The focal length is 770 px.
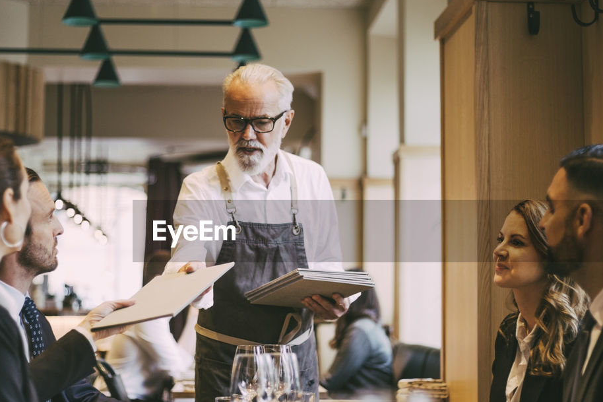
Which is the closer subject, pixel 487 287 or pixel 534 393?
pixel 534 393

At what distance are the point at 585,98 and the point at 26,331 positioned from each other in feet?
8.04

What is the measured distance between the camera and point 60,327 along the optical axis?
352cm

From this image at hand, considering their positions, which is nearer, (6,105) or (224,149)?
(6,105)

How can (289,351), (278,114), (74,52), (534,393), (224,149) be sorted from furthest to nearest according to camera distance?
1. (224,149)
2. (74,52)
3. (278,114)
4. (534,393)
5. (289,351)

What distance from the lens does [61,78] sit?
327 inches

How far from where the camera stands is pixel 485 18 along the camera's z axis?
11.1 ft

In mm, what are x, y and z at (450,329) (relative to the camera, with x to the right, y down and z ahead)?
(713, 616, 3723)

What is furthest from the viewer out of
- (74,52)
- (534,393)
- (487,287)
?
(74,52)

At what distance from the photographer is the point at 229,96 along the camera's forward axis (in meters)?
2.56

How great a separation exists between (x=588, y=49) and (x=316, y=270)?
186cm

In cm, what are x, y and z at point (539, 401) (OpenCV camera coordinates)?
(64, 54, 211)

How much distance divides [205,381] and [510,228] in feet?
3.67

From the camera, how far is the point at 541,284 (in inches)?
94.4

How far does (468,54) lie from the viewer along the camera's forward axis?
3499mm

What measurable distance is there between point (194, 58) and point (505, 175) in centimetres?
503

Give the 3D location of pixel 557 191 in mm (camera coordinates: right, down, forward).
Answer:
(536, -19, 1661)

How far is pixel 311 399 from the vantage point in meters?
1.74

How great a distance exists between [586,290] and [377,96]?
20.0ft

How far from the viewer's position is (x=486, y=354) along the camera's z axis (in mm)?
3283

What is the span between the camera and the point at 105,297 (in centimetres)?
1505

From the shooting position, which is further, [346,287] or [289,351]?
[346,287]

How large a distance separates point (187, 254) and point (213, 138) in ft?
24.3
